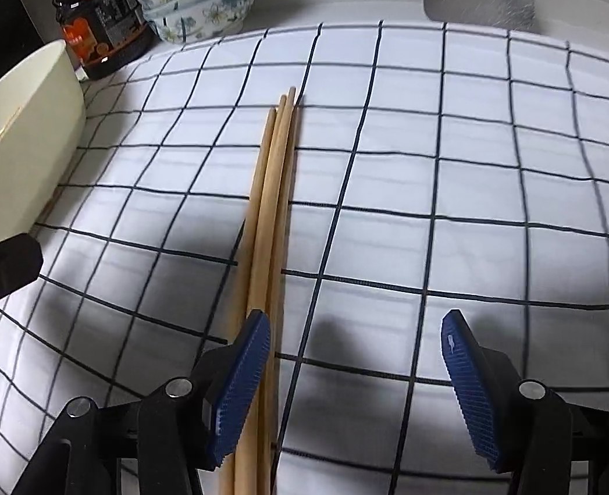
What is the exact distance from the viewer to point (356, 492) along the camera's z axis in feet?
0.37

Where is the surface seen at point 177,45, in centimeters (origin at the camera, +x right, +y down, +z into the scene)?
(-13.5, -19.8, 30.2)

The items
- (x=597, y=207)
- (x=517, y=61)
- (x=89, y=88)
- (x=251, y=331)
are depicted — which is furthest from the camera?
(x=89, y=88)

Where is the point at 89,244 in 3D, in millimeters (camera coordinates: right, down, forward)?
(-144, -1, 207)

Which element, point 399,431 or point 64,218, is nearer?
point 399,431

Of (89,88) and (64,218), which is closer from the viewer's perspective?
(64,218)

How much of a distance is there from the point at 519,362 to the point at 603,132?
16.8 cm

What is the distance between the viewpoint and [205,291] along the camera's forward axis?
0.565 feet

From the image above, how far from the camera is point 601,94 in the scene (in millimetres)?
167

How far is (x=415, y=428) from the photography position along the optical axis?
0.401 feet

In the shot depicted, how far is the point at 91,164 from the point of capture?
0.25m

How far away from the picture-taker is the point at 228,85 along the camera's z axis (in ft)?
0.82

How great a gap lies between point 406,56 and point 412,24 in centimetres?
3.1

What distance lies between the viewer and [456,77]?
0.668 feet

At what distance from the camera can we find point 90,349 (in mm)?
170

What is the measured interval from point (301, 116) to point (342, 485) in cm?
20.6

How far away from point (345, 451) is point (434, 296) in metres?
0.08

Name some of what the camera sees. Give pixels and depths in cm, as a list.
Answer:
- checked cloth (469, 189): 16.7 cm
